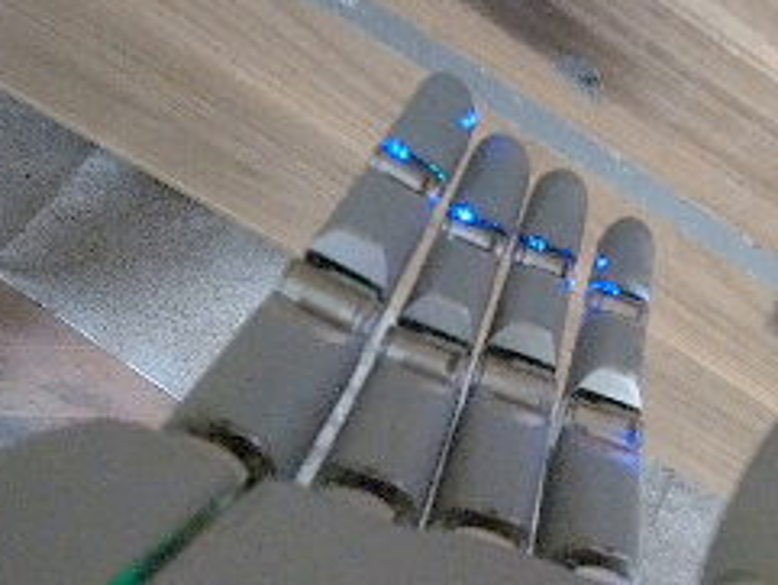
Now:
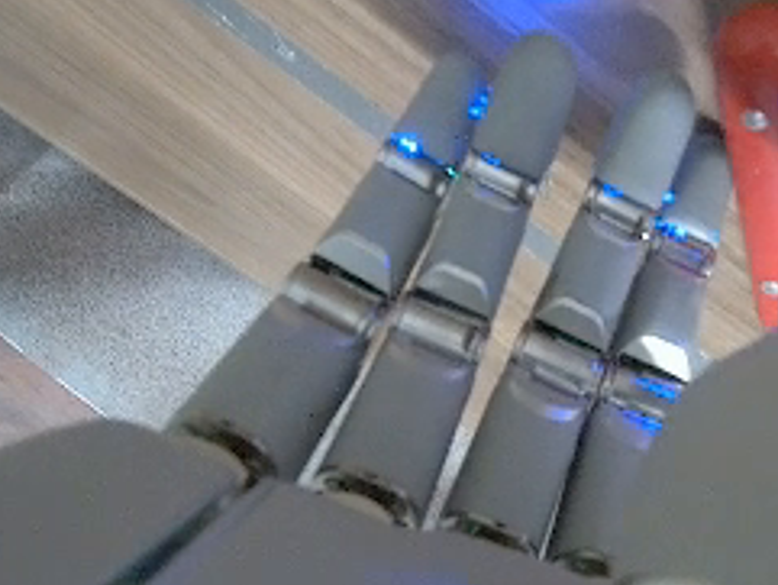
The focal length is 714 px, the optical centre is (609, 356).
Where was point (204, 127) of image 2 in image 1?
[259, 95]
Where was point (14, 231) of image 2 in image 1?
[72, 229]
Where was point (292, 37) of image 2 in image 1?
out of view
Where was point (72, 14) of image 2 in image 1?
out of view
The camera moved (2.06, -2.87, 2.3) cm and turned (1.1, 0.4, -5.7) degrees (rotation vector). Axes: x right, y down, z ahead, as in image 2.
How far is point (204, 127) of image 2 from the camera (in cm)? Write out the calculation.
Match in image 1: (259, 95)
Lens distortion: small, but non-square pixels can throw off triangulation
Depth ≈ 29.3 cm
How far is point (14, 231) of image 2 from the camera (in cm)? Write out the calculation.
Match in image 1: (72, 229)
Lens distortion: small, but non-square pixels can throw off triangulation
Depth ≈ 40.7 cm
